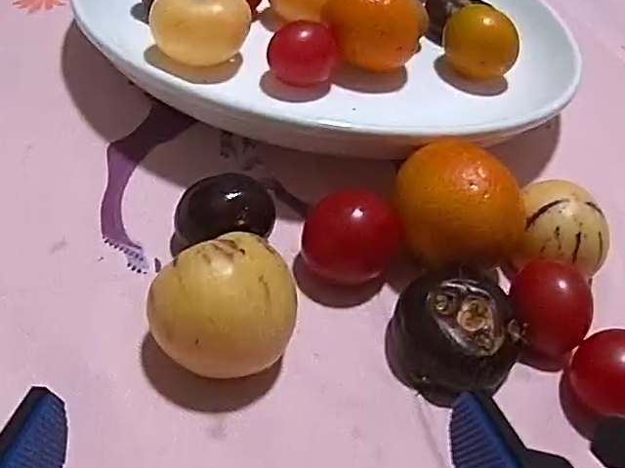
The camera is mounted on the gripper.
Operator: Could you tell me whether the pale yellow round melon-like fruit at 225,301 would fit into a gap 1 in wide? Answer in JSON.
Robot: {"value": false}
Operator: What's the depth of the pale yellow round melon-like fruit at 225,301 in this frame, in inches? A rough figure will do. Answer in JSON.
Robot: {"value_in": 6}
